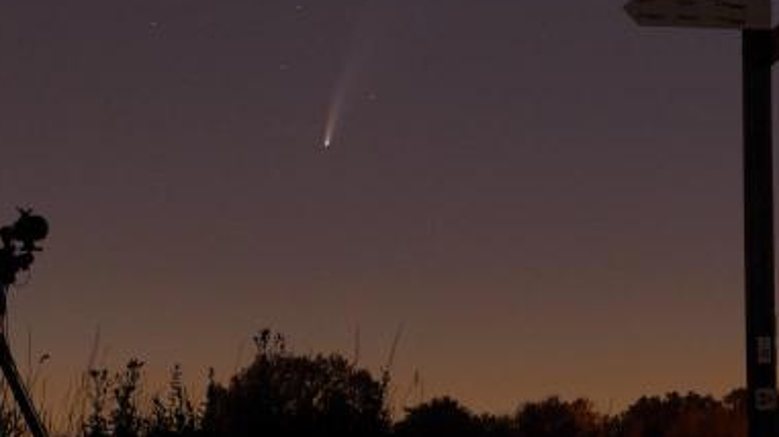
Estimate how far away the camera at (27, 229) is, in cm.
673.8
